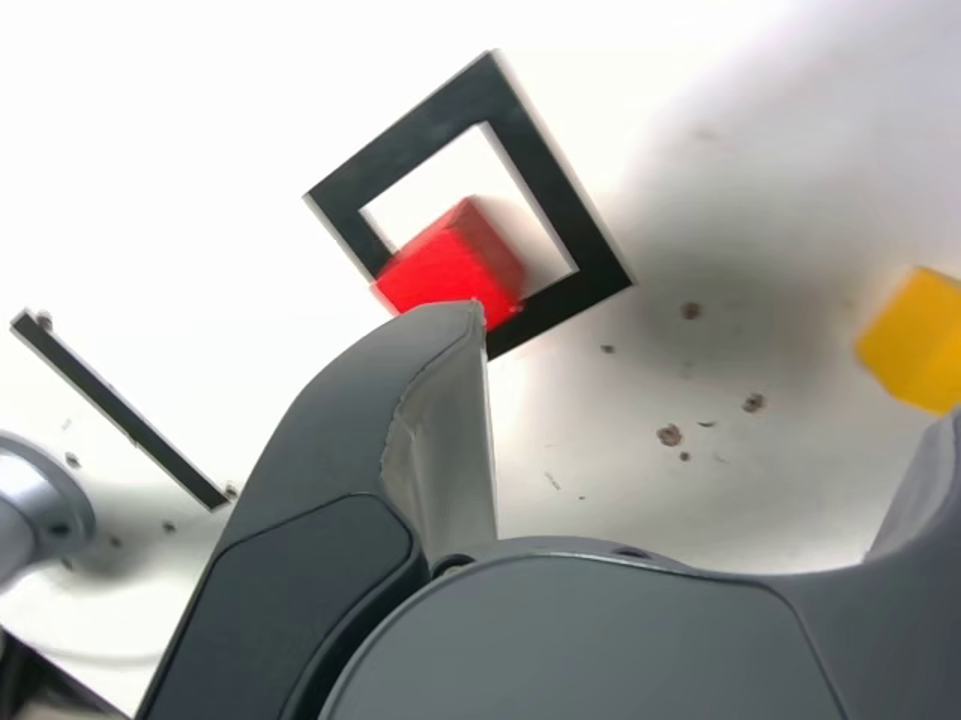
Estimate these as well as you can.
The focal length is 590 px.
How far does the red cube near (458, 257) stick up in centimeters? 4.1 cm
